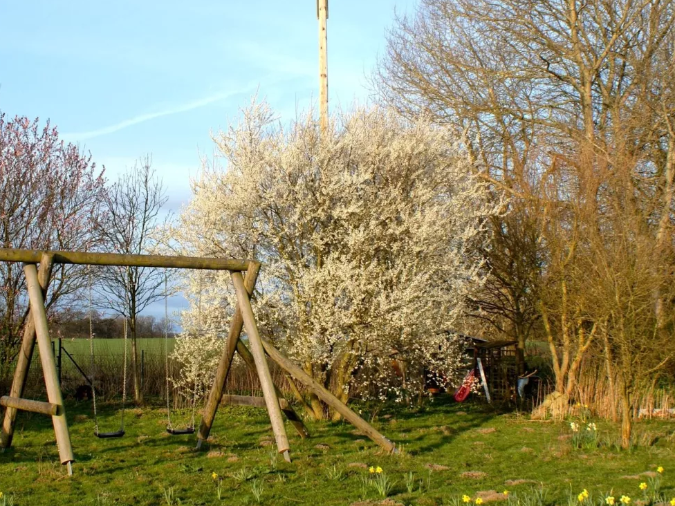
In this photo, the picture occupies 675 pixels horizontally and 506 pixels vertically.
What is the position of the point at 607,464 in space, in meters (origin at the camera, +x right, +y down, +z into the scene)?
(2.77, 2.19, 8.87)

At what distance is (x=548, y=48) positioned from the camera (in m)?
16.9

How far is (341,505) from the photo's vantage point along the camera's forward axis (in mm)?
6614

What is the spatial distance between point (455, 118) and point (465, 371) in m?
5.16

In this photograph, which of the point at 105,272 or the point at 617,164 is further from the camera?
the point at 105,272

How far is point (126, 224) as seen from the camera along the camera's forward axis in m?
17.2

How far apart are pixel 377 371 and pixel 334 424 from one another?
1757 millimetres

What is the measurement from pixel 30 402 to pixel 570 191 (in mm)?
8568

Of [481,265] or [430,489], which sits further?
[481,265]

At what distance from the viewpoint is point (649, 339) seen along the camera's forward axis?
1068 cm

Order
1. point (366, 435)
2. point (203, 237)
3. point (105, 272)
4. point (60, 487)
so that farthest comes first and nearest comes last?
point (105, 272) > point (203, 237) > point (366, 435) > point (60, 487)

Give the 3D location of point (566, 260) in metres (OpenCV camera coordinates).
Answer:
(3.35, 0.12, 12.64)

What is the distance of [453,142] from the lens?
14.3 m

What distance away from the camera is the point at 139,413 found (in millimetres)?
13099

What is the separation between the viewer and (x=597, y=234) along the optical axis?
10.8 metres

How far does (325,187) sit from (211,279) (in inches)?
89.5

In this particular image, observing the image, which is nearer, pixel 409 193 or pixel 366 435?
pixel 366 435

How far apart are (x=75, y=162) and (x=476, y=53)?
834 centimetres

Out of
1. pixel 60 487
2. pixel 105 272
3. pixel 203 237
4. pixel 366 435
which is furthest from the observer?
pixel 105 272

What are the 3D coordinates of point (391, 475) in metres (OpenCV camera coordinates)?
(0.50, 2.09, 7.88)

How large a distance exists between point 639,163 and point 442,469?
952cm

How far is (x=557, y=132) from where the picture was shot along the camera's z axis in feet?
54.7

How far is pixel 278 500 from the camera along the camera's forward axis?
6799 mm
